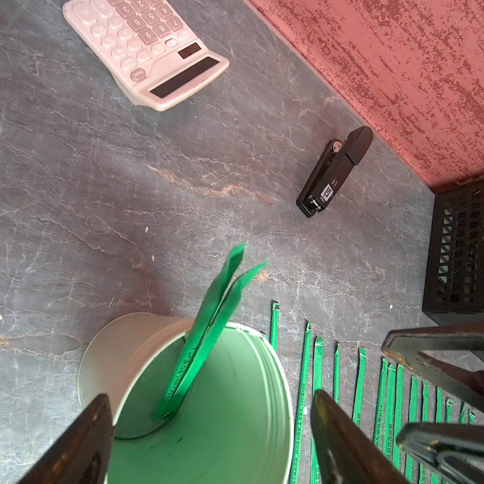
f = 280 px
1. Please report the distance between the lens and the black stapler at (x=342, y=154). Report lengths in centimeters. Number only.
40.0
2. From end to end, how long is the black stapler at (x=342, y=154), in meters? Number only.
0.150
